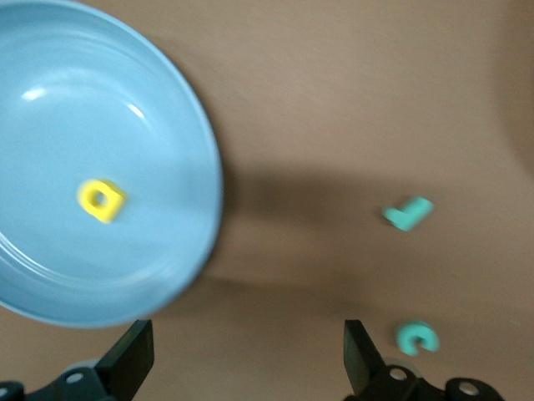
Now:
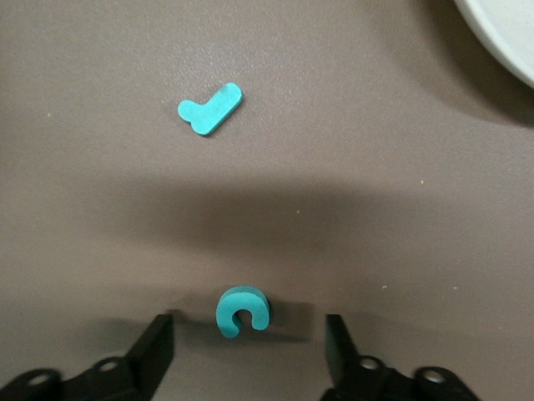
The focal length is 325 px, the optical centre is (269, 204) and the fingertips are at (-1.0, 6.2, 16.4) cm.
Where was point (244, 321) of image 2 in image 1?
[420, 344]
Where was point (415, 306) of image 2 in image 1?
out of view
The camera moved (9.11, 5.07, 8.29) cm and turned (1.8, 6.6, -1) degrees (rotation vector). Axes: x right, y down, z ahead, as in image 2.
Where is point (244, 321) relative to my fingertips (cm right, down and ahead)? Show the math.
Same point in image 1: (420, 344)
Lens distortion: small
Without the rotation = (420, 344) rotated by (-1.8, -6.6, 1) degrees = (376, 352)
Parallax in x = 376 - 244 = 132 px
Pixels from centre = 376 - 269 = 107 px
Depth = (focal length * move right - pixels from centre * move ahead) / parallax = (325 * 9.11 - 107 * 8.29) / 132 = (2960.75 - 887.03) / 132 = 2073.72 / 132 = 15.7 cm
Right of the camera = (x - centre x) * depth / focal length = (244 - 269) * 15.7 / 325 = -1.2 cm
Down from the camera = (y - centre y) * depth / focal length = (321 - 204) * 15.7 / 325 = 5.7 cm
Offset = (right, down, depth) - fingertips = (-1.2, 5.7, 15.7) - (-1.0, 6.2, 16.4) = (-0.2, -0.5, -0.7) cm
If I closed now, would that point be between the fingertips? yes
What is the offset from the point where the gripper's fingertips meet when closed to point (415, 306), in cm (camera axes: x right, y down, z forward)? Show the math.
Same point in image 1: out of view, so can't triangulate
Depth by eye ≈ 16.0 cm
Right of the camera = (x - centre x) * depth / focal length = (415 - 269) * 16.0 / 325 = 7.2 cm
Down from the camera = (y - centre y) * depth / focal length = (306 - 204) * 16.0 / 325 = 5.0 cm
Offset = (right, down, depth) - fingertips = (7.2, 5.0, 16.0) - (-1.0, 6.2, 16.4) = (8.2, -1.2, -0.4) cm
If I closed now, would that point be between the fingertips? no
